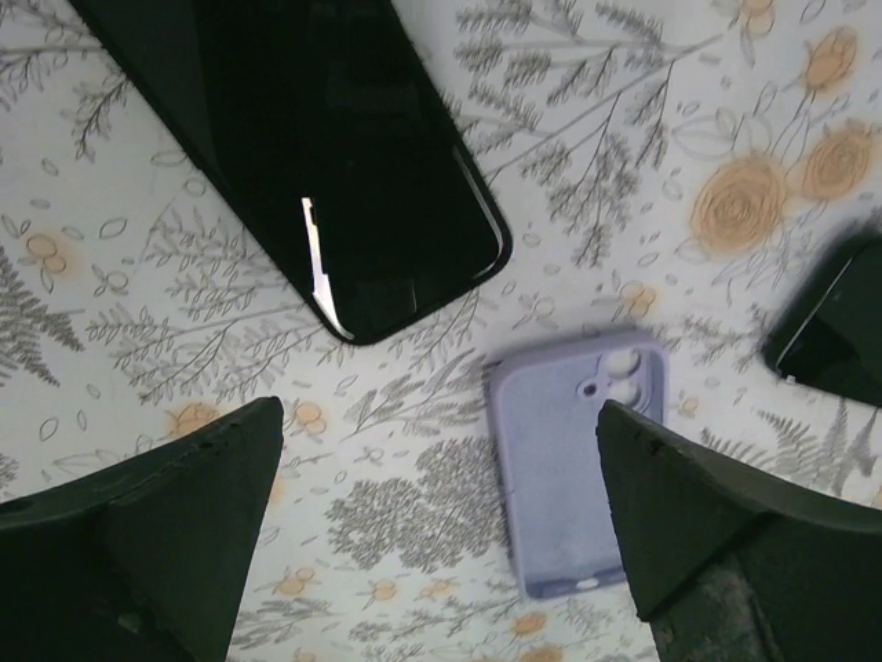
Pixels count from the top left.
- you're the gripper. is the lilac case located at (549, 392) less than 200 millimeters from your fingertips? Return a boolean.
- True
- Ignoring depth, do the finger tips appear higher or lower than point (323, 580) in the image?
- Higher
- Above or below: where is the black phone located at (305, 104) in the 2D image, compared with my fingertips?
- Above
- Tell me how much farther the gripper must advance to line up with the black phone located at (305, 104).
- 75 millimeters
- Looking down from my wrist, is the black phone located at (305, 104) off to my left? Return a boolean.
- True
